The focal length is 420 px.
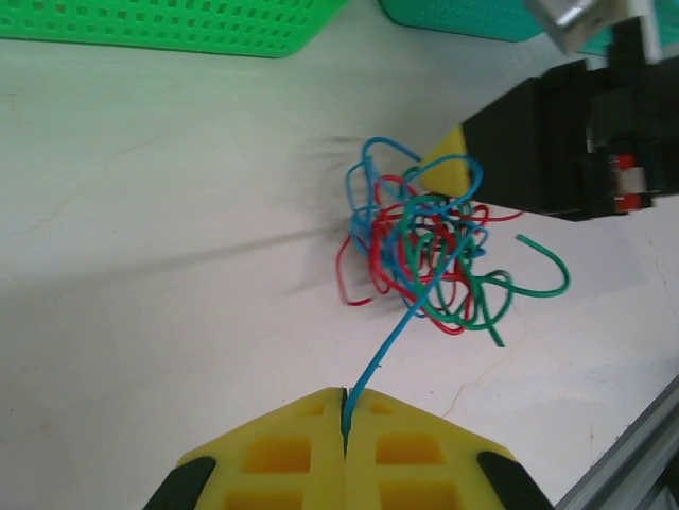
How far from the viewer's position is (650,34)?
14.6 cm

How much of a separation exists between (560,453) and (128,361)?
0.26m

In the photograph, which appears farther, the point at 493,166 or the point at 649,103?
the point at 493,166

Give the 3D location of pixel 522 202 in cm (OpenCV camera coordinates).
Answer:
(7.9, -2.3, 18.1)

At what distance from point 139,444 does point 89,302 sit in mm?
57

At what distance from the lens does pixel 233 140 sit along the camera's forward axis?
0.714 feet

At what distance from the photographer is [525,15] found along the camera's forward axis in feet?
1.16

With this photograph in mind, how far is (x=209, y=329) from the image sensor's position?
180 millimetres

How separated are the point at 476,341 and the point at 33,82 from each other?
263mm

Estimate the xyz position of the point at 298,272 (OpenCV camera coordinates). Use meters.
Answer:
(-0.021, 0.009, 0.211)

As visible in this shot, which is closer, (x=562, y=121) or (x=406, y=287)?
(x=562, y=121)

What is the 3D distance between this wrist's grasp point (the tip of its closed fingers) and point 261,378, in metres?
0.10

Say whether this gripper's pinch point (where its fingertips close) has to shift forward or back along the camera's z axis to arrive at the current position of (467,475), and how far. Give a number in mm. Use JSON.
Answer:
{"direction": "back", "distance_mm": 35}

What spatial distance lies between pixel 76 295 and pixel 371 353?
13.6 cm

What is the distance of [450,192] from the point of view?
0.20 m

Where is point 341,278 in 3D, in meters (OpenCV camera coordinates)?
(0.001, 0.013, 0.222)

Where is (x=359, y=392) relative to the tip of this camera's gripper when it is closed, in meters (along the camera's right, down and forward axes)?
(0.002, -0.006, -0.005)

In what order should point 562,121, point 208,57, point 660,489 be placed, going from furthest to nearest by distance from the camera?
point 660,489 → point 208,57 → point 562,121

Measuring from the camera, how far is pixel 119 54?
201 millimetres

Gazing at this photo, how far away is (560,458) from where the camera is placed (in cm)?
25.9

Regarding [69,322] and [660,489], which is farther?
[660,489]

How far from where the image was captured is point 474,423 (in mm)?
235

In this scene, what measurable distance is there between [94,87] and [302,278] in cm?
13.1

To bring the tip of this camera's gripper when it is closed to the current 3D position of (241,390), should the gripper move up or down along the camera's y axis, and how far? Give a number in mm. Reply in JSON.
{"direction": "down", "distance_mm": 23}

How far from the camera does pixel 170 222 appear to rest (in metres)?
0.19

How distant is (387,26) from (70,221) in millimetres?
267

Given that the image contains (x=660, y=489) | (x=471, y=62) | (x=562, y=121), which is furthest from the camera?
(x=471, y=62)
